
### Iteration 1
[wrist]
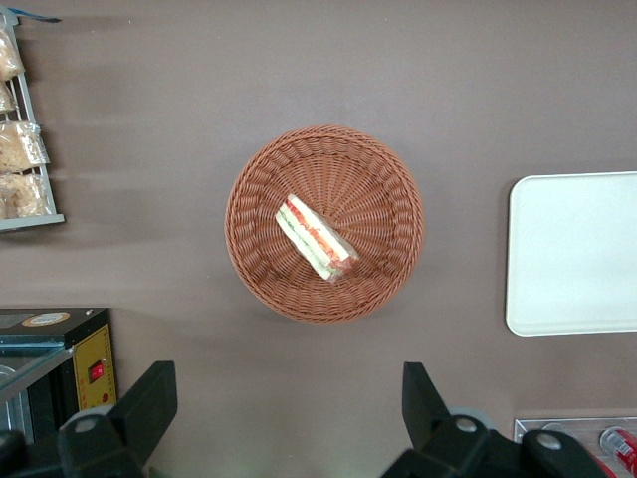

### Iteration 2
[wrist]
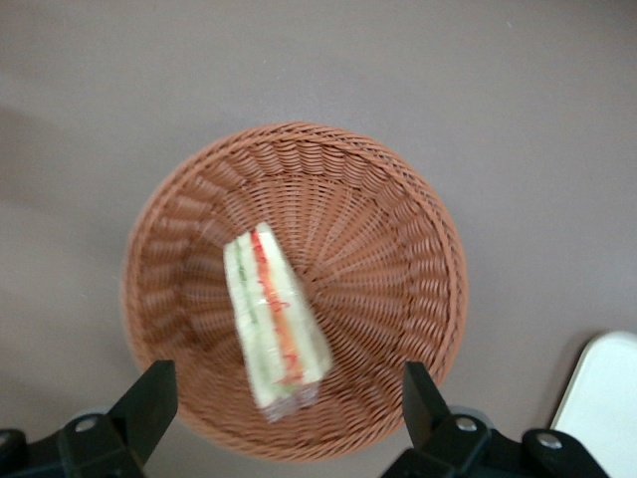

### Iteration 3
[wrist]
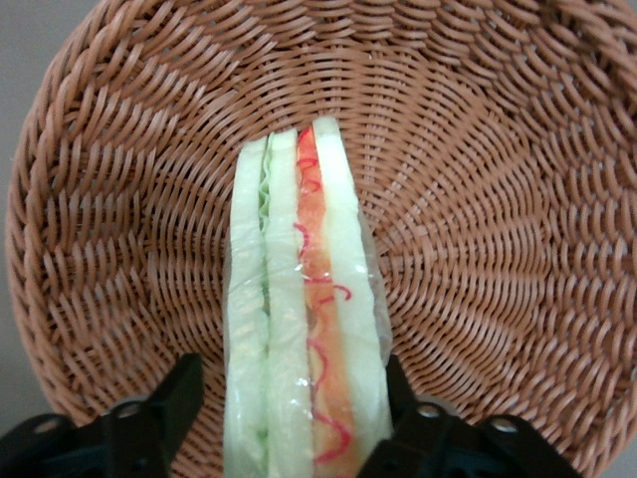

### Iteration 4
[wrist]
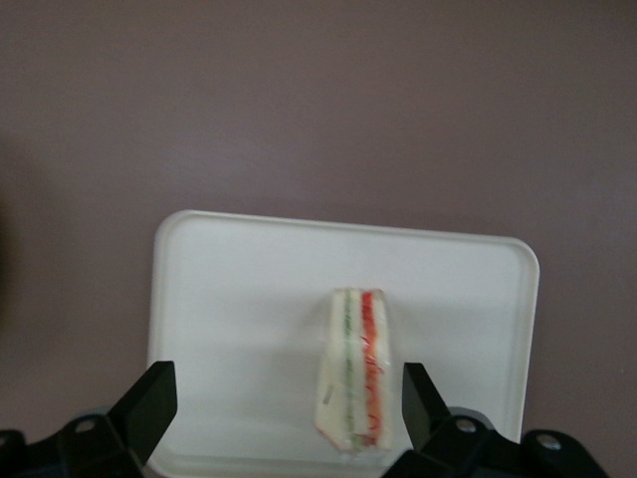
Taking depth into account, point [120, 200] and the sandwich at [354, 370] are 27.4 centimetres apart.
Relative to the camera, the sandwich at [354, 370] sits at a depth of 33.7 centimetres.
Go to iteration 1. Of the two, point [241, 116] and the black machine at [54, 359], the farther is point [241, 116].
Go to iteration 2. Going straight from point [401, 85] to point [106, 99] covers 27.6 centimetres.
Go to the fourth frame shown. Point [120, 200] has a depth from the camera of 37.5 centimetres.
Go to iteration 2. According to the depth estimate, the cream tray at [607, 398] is 39.8 centimetres from the camera.
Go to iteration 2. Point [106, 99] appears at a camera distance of 35.7 centimetres.
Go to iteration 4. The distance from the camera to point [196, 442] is 38.7 centimetres.
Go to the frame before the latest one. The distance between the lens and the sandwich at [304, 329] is 12.3 centimetres.
